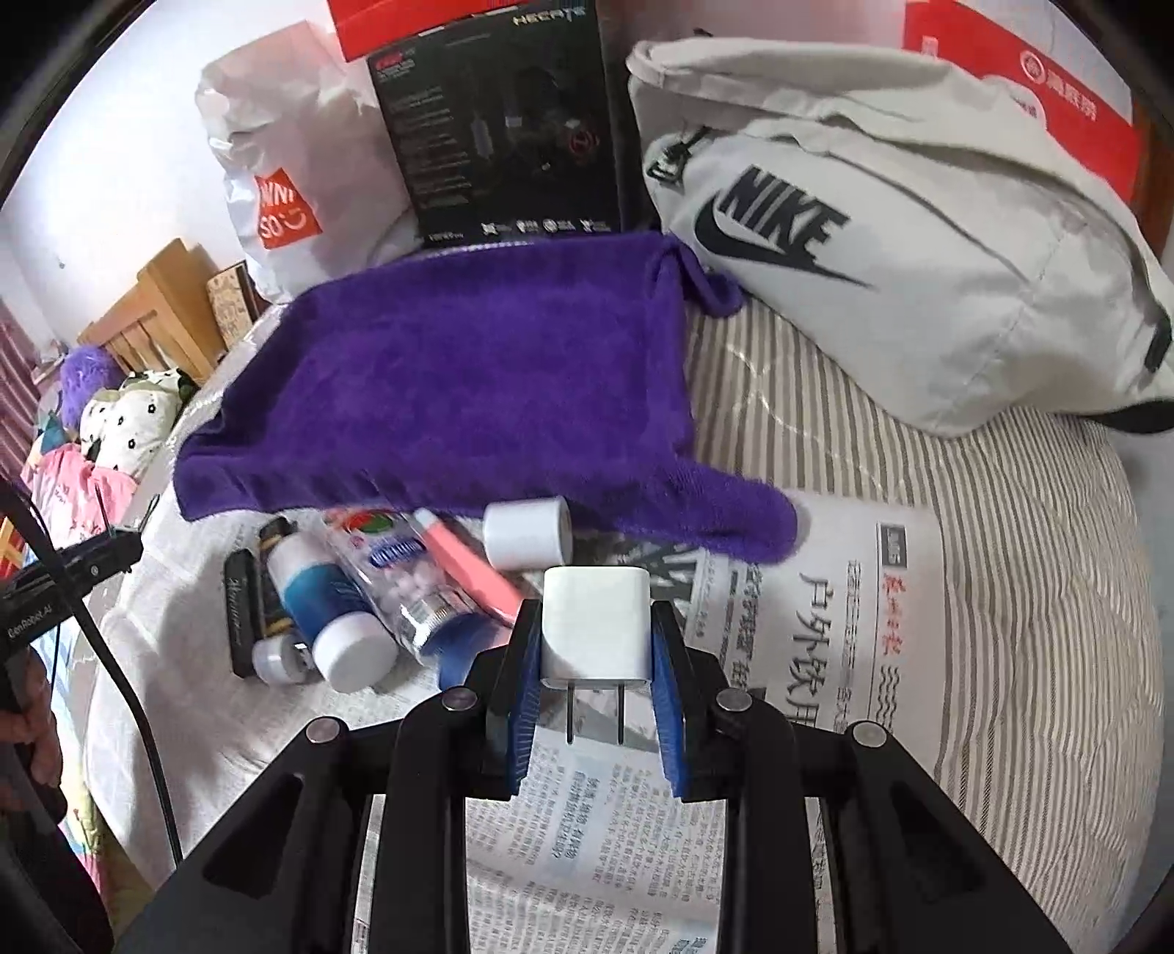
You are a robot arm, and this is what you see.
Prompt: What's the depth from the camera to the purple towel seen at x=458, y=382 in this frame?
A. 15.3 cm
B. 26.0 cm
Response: B

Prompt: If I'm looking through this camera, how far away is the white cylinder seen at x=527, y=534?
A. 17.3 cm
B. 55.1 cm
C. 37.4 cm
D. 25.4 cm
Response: A

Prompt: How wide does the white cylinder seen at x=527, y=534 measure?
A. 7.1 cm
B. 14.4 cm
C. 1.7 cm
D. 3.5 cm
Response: D

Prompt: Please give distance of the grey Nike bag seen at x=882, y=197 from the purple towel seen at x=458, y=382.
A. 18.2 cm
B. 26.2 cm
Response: B

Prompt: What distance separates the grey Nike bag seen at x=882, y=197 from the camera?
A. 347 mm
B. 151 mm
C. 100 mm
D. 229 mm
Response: B

